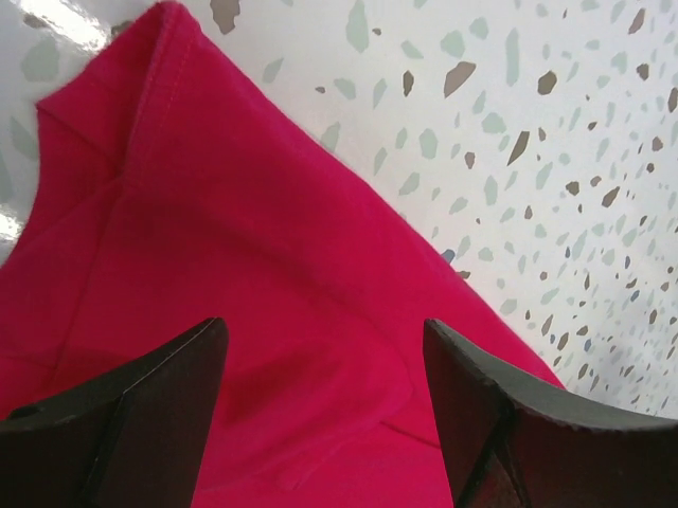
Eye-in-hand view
Between the point at (25,123) and the point at (259,56), which is further from where the shot was taken?

The point at (259,56).

Between the point at (584,325) and the point at (302,475), which is further from where the shot was taken?

The point at (584,325).

Between the point at (458,65) and the point at (158,122), which is further from where the shot was taken?

The point at (458,65).

